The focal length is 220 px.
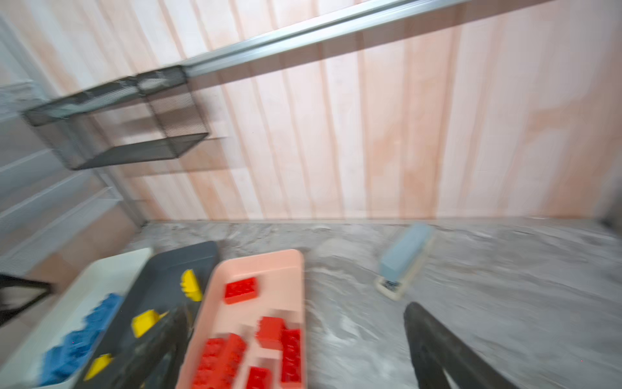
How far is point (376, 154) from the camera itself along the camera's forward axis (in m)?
0.459

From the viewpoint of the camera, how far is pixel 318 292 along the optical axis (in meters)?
0.400

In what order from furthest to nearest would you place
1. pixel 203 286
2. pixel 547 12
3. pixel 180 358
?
pixel 203 286 > pixel 547 12 > pixel 180 358

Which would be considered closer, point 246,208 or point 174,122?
point 174,122

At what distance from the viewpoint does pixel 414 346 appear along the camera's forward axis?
0.286 feet

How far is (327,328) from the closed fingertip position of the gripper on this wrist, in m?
0.303

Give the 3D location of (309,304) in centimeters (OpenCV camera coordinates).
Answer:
(2.4, 19.0, 38.6)

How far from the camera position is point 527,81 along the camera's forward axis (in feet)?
1.104

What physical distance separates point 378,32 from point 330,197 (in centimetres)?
32.4

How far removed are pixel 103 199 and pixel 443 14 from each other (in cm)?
82.3

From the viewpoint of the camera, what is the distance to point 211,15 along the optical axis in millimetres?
400

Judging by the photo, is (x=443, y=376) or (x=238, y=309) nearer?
(x=443, y=376)

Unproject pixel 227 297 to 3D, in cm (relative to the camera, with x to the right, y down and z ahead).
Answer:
(-12.9, 18.8, 40.8)

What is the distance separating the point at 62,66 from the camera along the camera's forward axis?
1.731 feet

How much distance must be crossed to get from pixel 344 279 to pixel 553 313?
28.6cm

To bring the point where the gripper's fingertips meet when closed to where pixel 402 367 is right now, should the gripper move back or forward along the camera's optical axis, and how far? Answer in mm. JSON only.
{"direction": "forward", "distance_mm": 195}

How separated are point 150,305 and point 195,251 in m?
0.132

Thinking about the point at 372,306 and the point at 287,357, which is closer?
the point at 287,357

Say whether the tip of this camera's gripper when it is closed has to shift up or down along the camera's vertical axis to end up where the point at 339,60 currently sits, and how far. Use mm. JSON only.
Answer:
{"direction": "up", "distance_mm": 270}

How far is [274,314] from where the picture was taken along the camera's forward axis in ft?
1.259

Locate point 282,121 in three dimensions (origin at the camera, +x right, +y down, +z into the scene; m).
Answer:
(-0.028, -0.142, 0.475)

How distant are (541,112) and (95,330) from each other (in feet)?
2.900

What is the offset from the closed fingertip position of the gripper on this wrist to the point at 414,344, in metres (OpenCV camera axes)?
(0.049, 0.007, -0.008)

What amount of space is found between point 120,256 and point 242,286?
1.265 feet

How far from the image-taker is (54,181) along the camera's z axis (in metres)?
0.519

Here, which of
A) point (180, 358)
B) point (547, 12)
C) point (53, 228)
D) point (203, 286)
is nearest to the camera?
point (180, 358)

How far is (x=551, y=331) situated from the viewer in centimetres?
28.4
